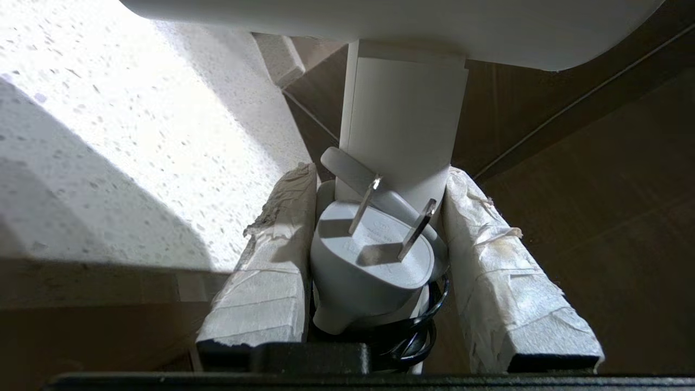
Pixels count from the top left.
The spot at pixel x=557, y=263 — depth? 91.2cm
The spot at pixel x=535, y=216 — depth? 99.9cm
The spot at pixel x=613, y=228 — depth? 92.2cm
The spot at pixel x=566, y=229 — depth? 96.3cm
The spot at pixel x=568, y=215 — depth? 97.2cm
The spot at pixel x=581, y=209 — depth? 96.2cm
